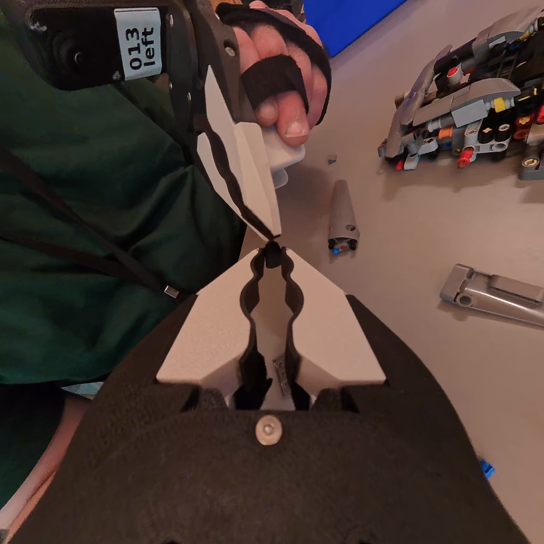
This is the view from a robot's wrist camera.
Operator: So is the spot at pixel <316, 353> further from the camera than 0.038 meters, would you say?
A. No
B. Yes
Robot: B. Yes
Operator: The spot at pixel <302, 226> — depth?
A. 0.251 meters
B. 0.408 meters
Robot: A. 0.251 meters
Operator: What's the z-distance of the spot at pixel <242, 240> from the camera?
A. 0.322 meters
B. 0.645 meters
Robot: A. 0.322 meters
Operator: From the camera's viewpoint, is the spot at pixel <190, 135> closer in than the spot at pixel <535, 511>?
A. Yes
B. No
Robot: B. No
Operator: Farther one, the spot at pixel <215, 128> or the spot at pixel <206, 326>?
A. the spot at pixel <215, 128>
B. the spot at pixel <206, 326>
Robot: A. the spot at pixel <215, 128>
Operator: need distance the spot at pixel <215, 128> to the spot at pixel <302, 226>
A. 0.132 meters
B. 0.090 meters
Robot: A. 0.132 meters
